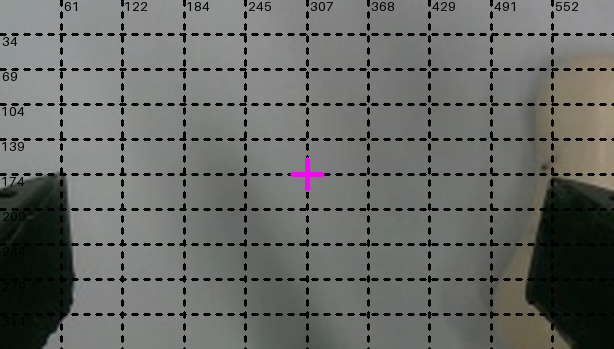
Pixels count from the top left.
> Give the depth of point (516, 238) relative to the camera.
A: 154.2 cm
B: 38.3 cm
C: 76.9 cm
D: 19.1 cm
D
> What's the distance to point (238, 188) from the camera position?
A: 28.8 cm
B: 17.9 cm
B
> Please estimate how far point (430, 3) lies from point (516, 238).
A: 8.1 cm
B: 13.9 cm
A
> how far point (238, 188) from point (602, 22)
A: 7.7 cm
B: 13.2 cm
B
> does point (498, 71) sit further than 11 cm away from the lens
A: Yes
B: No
A
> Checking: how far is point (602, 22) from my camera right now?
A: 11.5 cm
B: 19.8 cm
B
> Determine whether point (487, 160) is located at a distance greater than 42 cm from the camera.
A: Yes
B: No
B
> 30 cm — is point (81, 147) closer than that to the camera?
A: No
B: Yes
B
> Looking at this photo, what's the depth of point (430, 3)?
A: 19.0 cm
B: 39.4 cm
A
